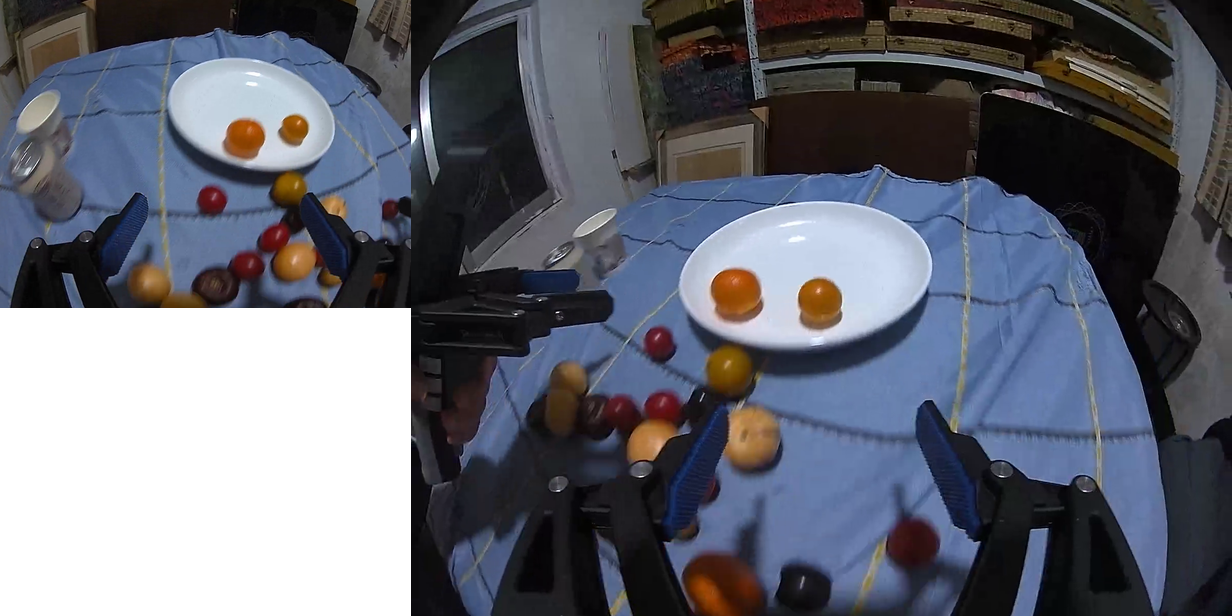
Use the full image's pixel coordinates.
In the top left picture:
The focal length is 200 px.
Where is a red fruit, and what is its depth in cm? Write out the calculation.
Pixel: (212, 198)
Edge pixels: (197, 200), (227, 200)
Span in the image = 227 - 197 = 30 px
Actual span ~ 3.1 cm
Distance = focal length * actual span / span in the image = 200 * 3.1 / 30 = 20.7 cm
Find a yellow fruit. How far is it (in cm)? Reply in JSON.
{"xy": [289, 187], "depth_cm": 20.0}
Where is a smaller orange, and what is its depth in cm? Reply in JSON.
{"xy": [295, 127], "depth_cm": 25.6}
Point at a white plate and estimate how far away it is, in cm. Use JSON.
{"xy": [213, 96], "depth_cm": 32.6}
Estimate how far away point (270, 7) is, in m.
0.993
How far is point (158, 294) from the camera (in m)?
0.125
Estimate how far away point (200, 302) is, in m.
0.128
